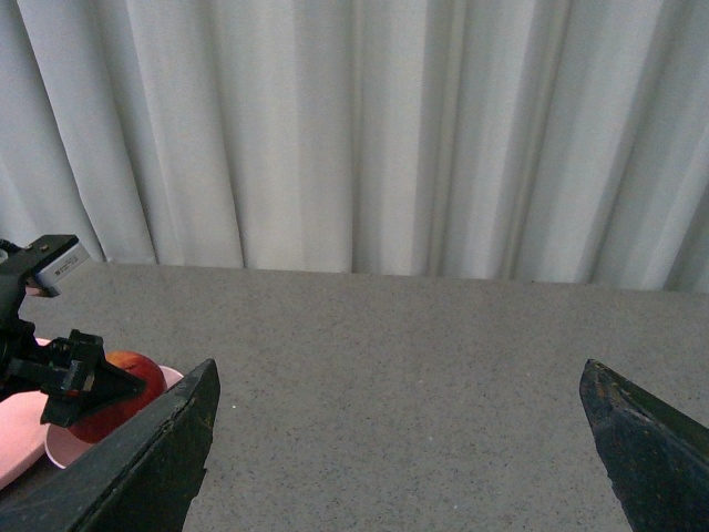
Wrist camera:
Compute the lateral displacement of the apple from the center of the fingertips.
1: 222 mm to the right 2: 222 mm to the left
2

Which way and how far, on each of its three axes, should the hand travel to reach the plate at x=64, y=448?
1: 260 mm to the left, then 253 mm down, then 174 mm forward 2: 260 mm to the left, then 253 mm up, then 174 mm forward 3: 260 mm to the right, then 253 mm up, then 174 mm forward 4: 260 mm to the right, then 253 mm down, then 174 mm forward
1

How far away along the pointing direction is the apple from the gripper fingertips?
1: 547 mm 2: 96 mm 3: 172 mm 4: 307 mm
3

